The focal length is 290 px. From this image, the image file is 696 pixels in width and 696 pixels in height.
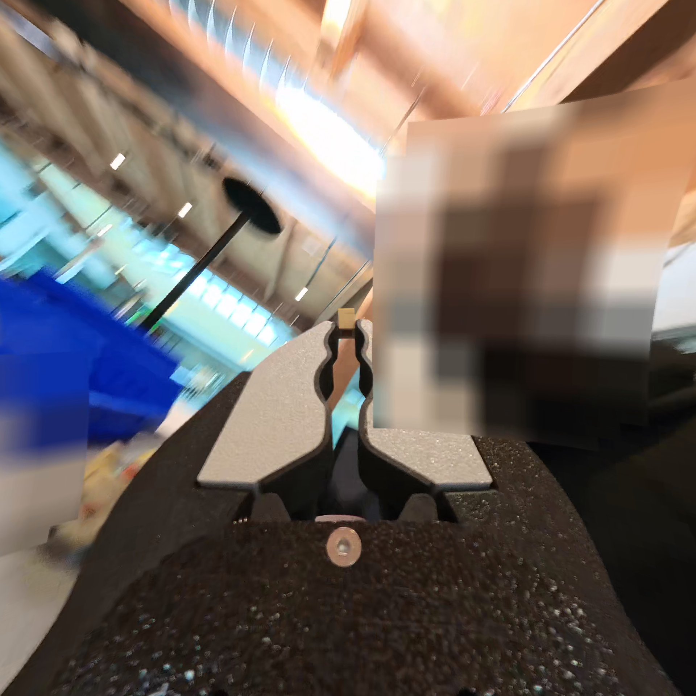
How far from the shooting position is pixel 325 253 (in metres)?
4.43

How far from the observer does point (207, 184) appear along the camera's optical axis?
4149 millimetres

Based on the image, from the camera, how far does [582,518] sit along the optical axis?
0.23 meters

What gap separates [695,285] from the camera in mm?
1797

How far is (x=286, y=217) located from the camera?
12.923 feet

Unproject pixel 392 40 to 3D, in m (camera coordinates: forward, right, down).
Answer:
(2.030, 0.306, -2.141)

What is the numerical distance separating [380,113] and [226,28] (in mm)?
1257

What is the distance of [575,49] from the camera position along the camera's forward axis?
1473 mm

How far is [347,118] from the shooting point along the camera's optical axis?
182.0cm

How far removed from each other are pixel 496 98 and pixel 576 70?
1.805 feet

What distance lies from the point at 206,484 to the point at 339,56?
283.2 cm

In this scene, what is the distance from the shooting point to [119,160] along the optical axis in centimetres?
492.5

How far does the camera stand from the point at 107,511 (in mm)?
205

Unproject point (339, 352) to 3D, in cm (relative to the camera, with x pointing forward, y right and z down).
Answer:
(195.1, -5.4, 3.3)

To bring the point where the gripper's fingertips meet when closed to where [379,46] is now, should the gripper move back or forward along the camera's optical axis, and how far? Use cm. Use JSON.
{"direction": "forward", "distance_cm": 195.2}

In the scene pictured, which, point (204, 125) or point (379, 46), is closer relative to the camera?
point (379, 46)

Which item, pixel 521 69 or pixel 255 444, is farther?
pixel 521 69

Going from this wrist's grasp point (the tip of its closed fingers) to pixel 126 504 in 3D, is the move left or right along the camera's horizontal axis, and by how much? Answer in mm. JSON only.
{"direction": "left", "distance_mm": 44}

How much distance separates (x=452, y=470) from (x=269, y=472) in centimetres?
4.1

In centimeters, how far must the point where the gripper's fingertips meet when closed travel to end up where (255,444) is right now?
8.3

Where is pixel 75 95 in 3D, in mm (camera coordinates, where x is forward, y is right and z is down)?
(4224, -3941, -3658)

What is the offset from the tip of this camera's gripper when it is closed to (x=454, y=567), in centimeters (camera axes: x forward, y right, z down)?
(-9.6, 1.8, 4.6)

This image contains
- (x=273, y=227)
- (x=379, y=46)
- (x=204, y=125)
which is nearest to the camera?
(x=273, y=227)

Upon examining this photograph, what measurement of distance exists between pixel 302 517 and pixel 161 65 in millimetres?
3365

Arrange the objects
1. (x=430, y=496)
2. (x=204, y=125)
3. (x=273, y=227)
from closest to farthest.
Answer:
(x=430, y=496) < (x=273, y=227) < (x=204, y=125)

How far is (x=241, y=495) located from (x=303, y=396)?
0.101 ft
